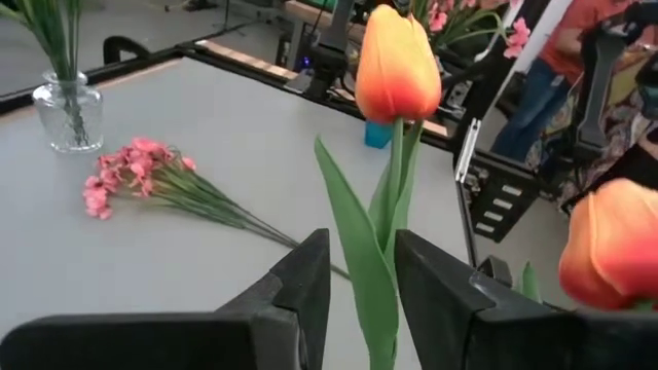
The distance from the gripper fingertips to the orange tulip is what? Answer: Around 2.6 inches
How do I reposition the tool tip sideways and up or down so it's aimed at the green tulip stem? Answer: 0.5 inches right; 0.4 inches up
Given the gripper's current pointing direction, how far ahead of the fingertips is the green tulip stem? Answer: Around 0.7 inches
